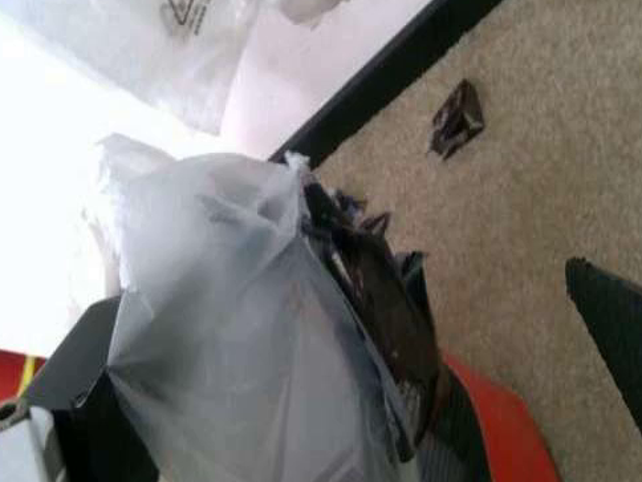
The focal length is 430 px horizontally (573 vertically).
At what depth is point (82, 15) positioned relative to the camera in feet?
0.93

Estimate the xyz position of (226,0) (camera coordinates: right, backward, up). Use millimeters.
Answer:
(-71, -331, 135)

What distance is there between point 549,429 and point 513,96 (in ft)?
0.72

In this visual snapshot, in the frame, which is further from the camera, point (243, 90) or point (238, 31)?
point (243, 90)

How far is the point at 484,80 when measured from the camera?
41.4 cm

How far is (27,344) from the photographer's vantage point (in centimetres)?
77.6

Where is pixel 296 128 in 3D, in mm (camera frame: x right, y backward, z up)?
(-29, -515, 99)

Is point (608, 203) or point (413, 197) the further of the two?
point (413, 197)

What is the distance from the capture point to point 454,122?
41.7 centimetres

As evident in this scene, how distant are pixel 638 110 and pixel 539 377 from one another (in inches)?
6.72

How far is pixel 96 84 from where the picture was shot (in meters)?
0.43

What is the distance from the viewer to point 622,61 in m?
0.33

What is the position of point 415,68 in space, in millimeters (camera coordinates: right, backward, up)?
(102, -460, 138)

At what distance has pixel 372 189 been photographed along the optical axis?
48.1 cm

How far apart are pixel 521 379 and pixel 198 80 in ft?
1.01

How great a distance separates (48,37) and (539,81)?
0.38m

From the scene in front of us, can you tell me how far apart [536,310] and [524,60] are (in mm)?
175

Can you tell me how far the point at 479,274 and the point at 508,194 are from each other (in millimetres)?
58

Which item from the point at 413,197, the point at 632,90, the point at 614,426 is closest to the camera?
the point at 614,426

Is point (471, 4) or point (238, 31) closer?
point (238, 31)

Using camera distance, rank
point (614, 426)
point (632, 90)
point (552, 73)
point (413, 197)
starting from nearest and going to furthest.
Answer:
point (614, 426) < point (632, 90) < point (552, 73) < point (413, 197)

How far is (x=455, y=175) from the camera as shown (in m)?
0.41

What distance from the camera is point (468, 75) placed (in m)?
0.43
